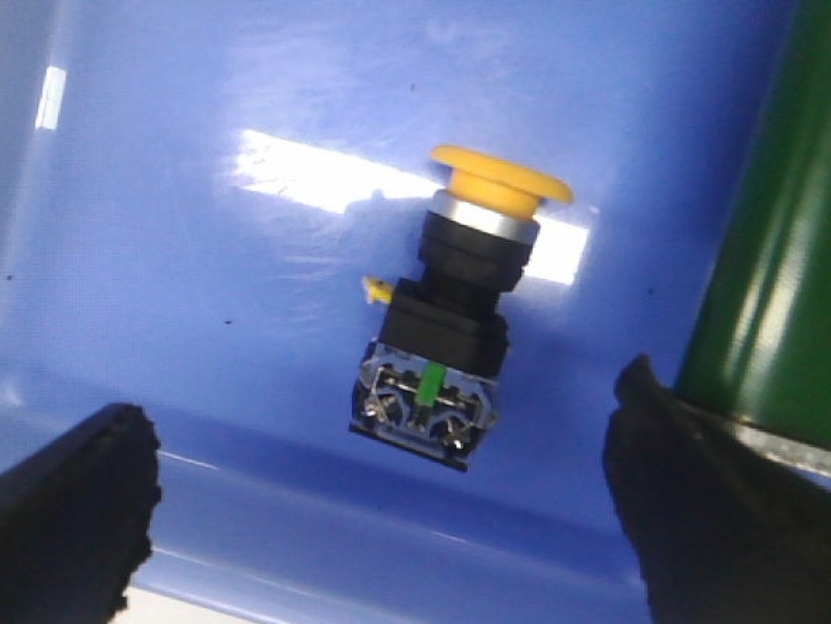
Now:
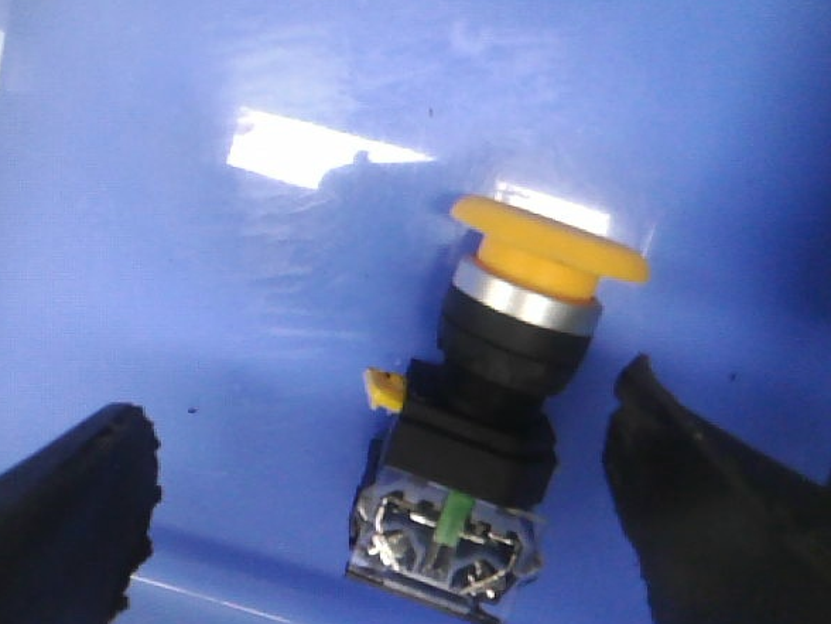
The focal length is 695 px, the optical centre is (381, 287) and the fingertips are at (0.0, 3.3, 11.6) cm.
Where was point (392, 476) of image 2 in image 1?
[384, 351]
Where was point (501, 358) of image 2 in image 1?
[465, 260]
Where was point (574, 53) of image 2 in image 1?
[523, 40]
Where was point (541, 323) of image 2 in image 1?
[495, 233]
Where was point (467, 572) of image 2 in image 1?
[441, 426]
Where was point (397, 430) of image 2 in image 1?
[388, 316]
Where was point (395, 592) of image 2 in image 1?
[387, 443]
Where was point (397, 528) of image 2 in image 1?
[389, 392]
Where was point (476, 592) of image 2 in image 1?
[448, 442]
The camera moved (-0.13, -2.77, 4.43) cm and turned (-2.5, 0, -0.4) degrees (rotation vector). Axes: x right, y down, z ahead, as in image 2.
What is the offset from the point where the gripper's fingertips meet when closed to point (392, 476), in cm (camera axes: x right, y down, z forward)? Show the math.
Match in image 1: (384, 351)
Lens distortion: small
With the camera's turn undone = (384, 351) rotated by (2.5, 0, 0.4) degrees = (384, 321)
Parallax in y = 321 - 476 = -155 px
Pixels from centre = 321 - 287 = 34 px
Depth = (focal length * move down - pixels from centre * move ahead) / parallax = (695 * (-2.77) - 34 * 4.43) / (-155) = (-1925.15 - 150.62) / (-155) = -2075.77 / (-155) = 13.4 cm
Right of the camera = (x - centre x) * depth / focal length = (392 - 381) * 13.4 / 695 = 0.2 cm
Down from the camera = (y - centre y) * depth / focal length = (476 - 287) * 13.4 / 695 = 3.6 cm
Offset = (right, down, depth) - fingertips = (0.2, 3.6, 13.4) - (0.0, 3.3, 11.6) = (0.2, 0.3, 1.8) cm
Between the fingers? no
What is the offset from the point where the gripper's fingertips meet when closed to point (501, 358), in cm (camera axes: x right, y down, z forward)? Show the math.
Match in image 1: (465, 260)
Lens distortion: small
With the camera's turn undone = (465, 260) rotated by (2.5, 0, 0.4) degrees = (466, 230)
Parallax in y = 230 - 358 = -128 px
Pixels from centre = 230 - 287 = -57 px
Depth = (focal length * move down - pixels from centre * move ahead) / parallax = (695 * (-2.77) - (-57) * 4.43) / (-128) = (-1925.15 - (-252.51)) / (-128) = -1672.64 / (-128) = 13.1 cm
Right of the camera = (x - centre x) * depth / focal length = (501 - 381) * 13.1 / 695 = 2.3 cm
Down from the camera = (y - centre y) * depth / focal length = (358 - 287) * 13.1 / 695 = 1.3 cm
Offset = (right, down, depth) - fingertips = (2.3, 1.3, 13.1) - (0.0, 3.3, 11.6) = (2.3, -2.0, 1.5) cm
Between the fingers? no
